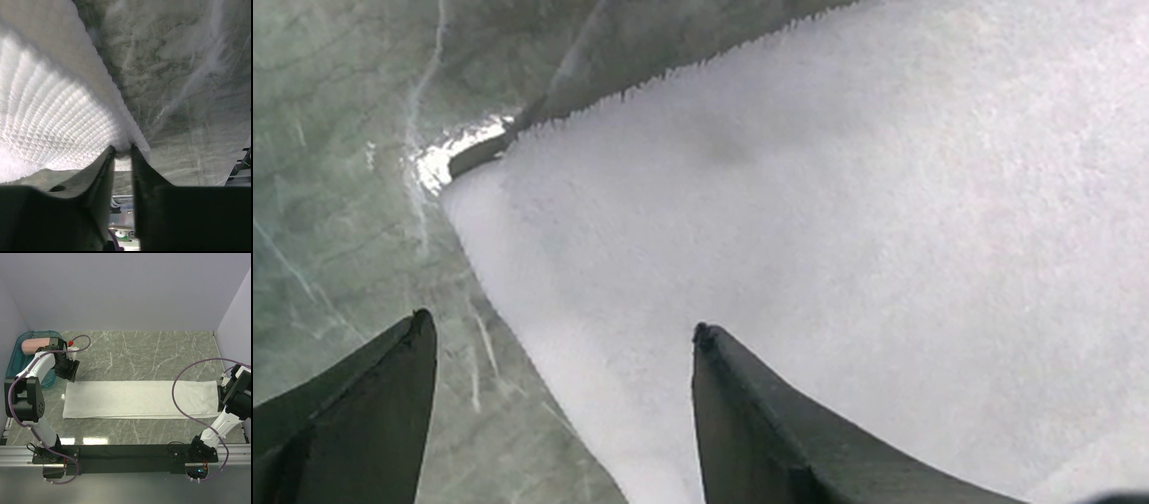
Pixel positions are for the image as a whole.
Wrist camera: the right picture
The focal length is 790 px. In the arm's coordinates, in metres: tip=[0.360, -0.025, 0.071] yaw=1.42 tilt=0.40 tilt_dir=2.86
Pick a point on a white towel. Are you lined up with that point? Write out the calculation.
White towel: pixel (901, 179)
Spot straight below the gripper: (561, 213)
Offset right in the image ≈ 0.086 m
Offset up in the image ≈ 0.008 m
Image right, in the arm's axes = (cos(yaw), sin(yaw)) = (cos(1.42), sin(1.42)) = (0.150, 0.989)
Image up, in the arm's axes = (-sin(yaw), cos(yaw)) = (-0.989, 0.150)
Move = offset right × image right + offset up × image up = 0.086 × (0.150, 0.989) + 0.008 × (-0.989, 0.150) = (0.005, 0.086) m
Target = tip + move = (0.360, -0.025) + (0.005, 0.086) = (0.365, 0.061) m
Distance to move = √(0.005² + 0.086²) = 0.086 m
Lined up (within 0.02 m)? 0.086 ≥ 0.02, so no
